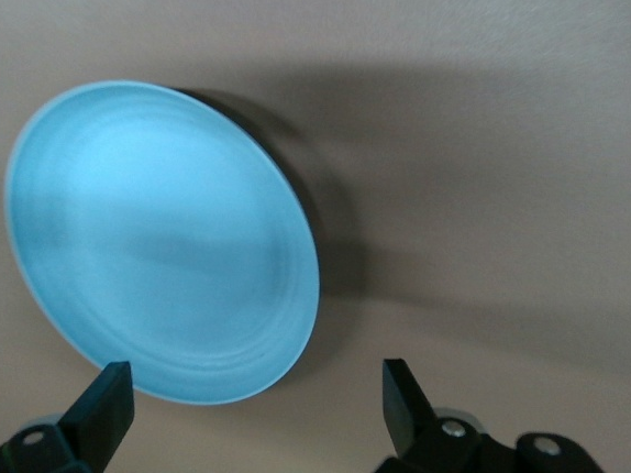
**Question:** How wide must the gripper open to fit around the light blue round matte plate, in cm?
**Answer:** 20.6 centimetres

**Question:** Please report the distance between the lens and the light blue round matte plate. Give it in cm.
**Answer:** 26.2 centimetres

